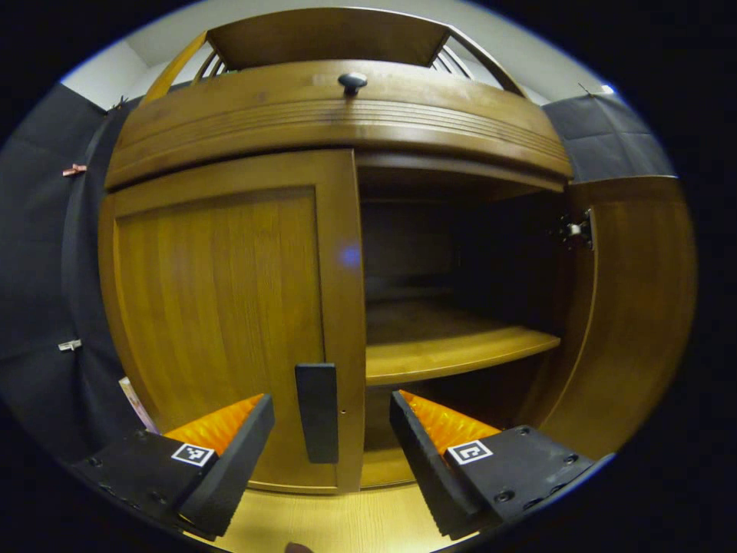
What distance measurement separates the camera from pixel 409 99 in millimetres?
170

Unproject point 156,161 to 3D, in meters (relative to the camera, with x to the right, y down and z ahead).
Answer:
(-0.188, -0.124, 0.137)

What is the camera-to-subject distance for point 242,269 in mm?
174

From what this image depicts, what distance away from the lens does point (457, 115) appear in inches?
7.07

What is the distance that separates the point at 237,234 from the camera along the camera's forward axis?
169 millimetres

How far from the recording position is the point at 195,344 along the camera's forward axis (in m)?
0.18

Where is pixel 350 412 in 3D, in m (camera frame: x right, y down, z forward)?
(-0.012, 0.151, 0.206)

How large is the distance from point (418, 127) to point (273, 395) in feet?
1.01

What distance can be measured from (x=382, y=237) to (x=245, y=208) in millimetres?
414

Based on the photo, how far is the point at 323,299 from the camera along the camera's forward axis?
187 millimetres

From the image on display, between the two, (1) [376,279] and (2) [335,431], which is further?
(1) [376,279]

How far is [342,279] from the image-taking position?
0.616 ft

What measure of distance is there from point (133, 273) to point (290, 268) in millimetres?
163

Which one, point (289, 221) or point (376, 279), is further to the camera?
point (376, 279)

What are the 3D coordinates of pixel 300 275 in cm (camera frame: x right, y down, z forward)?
(-5.2, -0.1, 18.3)

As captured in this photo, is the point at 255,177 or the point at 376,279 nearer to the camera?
the point at 255,177

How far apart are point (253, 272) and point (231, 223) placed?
49mm

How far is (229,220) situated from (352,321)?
0.14m

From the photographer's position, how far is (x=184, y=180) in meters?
0.15

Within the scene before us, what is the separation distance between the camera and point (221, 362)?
18.3cm

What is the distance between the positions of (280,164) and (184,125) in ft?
0.40
